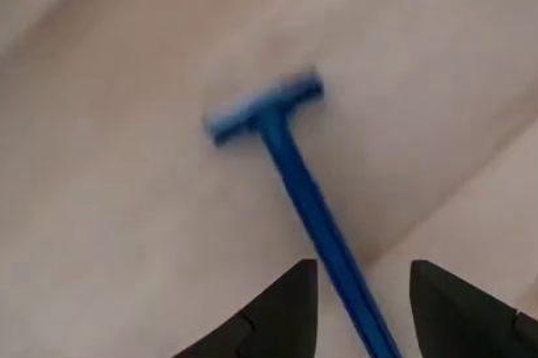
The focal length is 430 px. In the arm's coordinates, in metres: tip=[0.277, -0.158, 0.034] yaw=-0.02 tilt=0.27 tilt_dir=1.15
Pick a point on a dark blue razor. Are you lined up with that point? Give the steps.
Dark blue razor: at (310, 205)
Where the gripper would land: (348, 257)
Offset right in the image ≈ -0.013 m
Offset up in the image ≈ 0.017 m
Image right, in the arm's axes = (cos(yaw), sin(yaw)) = (cos(-0.02), sin(-0.02)) = (1.000, -0.020)
Image up, in the arm's axes = (-sin(yaw), cos(yaw)) = (0.020, 1.000)
Move = offset right × image right + offset up × image up = -0.013 × (1.000, -0.020) + 0.017 × (0.020, 1.000) = (-0.013, 0.017) m
Goal = tip + move = (0.277, -0.158) + (-0.013, 0.017) = (0.264, -0.141) m
Length of the move = √((-0.013)² + 0.017²) = 0.021 m
Lined up (within 0.02 m)? 0.021 ≥ 0.02, so no
